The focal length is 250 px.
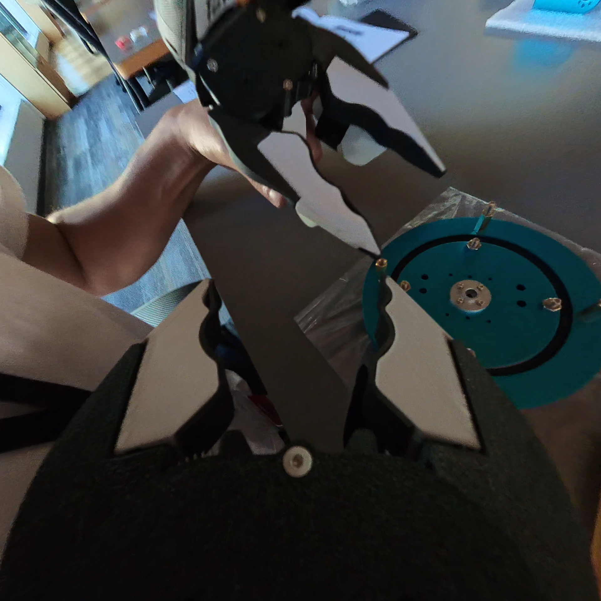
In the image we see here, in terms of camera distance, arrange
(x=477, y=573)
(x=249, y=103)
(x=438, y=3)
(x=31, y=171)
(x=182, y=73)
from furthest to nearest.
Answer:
1. (x=31, y=171)
2. (x=182, y=73)
3. (x=438, y=3)
4. (x=249, y=103)
5. (x=477, y=573)

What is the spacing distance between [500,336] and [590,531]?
8.8 centimetres

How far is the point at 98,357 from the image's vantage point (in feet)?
0.554

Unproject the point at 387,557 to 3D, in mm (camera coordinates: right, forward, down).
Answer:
(14, 40, 41)

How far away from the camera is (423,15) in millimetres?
356

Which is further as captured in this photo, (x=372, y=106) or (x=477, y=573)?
(x=372, y=106)

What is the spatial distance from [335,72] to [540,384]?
208 mm

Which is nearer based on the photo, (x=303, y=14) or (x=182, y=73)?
(x=303, y=14)

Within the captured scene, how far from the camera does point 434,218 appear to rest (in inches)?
8.13

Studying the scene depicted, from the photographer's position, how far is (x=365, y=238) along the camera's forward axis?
0.525 feet

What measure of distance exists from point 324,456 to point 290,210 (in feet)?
0.793

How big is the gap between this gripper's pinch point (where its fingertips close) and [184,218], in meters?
0.224

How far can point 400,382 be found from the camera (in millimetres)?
72

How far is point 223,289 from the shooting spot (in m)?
0.237

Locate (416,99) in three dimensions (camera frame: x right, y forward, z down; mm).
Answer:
(129, 281, -224)

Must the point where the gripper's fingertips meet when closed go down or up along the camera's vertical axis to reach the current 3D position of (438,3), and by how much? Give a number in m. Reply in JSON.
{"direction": "up", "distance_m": 0.409}

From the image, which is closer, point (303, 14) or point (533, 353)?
point (533, 353)

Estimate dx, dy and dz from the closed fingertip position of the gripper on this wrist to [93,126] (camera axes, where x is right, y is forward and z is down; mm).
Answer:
(-2332, 2684, -1937)

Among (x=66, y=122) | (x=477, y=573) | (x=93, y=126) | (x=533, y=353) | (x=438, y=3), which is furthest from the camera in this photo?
(x=66, y=122)

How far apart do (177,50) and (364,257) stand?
182 millimetres

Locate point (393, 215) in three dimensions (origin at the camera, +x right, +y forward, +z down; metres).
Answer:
(0.081, 0.220, -0.074)

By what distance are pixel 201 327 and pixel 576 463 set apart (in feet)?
0.610

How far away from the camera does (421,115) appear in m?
0.266

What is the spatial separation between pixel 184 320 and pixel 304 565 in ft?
0.265

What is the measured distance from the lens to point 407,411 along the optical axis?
0.213 feet

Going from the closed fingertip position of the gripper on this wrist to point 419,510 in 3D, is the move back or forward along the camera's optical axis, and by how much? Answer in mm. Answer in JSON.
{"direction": "back", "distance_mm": 107}

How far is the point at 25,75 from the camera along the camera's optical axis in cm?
298.3
